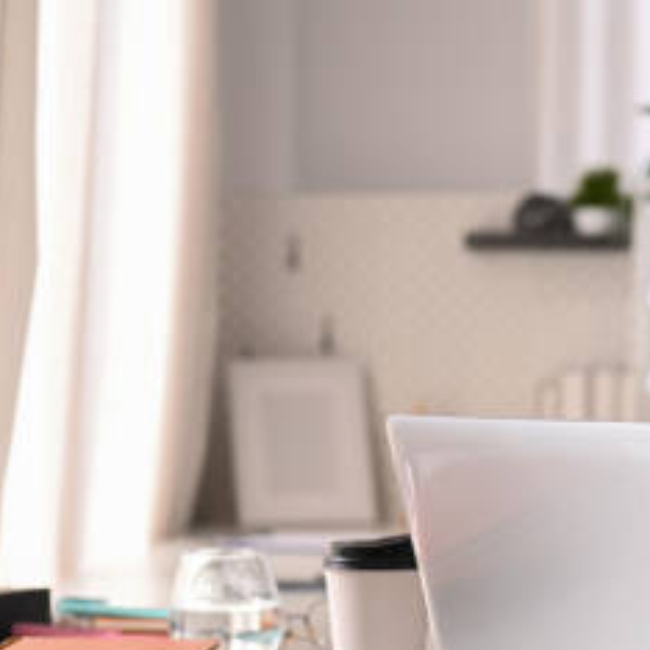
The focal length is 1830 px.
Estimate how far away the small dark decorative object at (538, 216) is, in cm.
390.6
